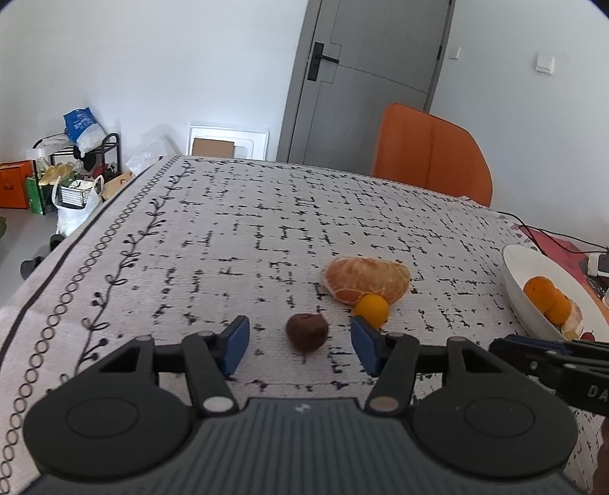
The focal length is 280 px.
distance camera to the orange chair at (x=430, y=152) ... 75.4 cm
farthest of the large peeled orange citrus at (x=365, y=280) and the spot at (x=529, y=222) ... The spot at (x=529, y=222)
depth to the short stem at (x=304, y=358) ... 16.3 cm
depth reading for the little bright orange round fruit at (x=372, y=309) ... 18.3 cm
the little bright orange round fruit at (x=372, y=309) ↔ the short stem at (x=304, y=358) distance ... 5.6 cm
the grey door at (x=365, y=72) z distance from camera ... 136.3 cm
measured depth of the spot at (x=265, y=202) ... 31.6 cm
